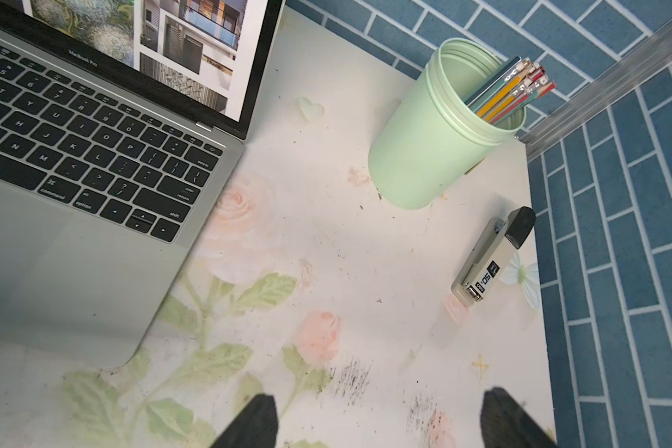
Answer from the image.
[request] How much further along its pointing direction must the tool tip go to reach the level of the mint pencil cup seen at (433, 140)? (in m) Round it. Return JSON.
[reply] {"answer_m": 0.26}
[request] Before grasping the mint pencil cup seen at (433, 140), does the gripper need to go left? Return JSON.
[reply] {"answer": false}
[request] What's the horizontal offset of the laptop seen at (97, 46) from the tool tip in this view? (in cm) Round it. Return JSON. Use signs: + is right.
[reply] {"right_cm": -25}
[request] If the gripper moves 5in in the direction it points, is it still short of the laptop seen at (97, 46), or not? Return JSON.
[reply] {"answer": true}
